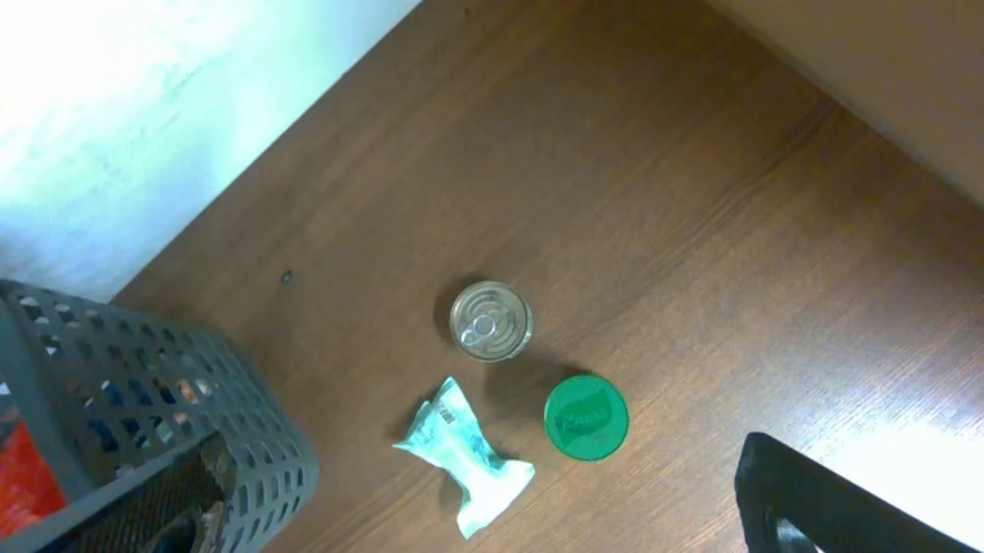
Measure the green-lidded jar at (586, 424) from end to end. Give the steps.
Real size ≈ 6.5 cm
Edges: (586, 375), (586, 461)
Size in pixels = 461 - 375 = 86 px
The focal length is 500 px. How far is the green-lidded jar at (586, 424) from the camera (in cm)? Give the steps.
Depth = focal length * real size / size in pixels = 500 * 6.5 / 86 = 37.8 cm
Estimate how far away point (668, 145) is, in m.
0.494
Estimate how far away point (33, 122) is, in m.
0.408
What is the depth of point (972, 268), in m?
0.418
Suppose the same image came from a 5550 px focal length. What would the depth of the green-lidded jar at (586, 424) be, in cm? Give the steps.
Depth = focal length * real size / size in pixels = 5550 * 6.5 / 86 = 419.5 cm
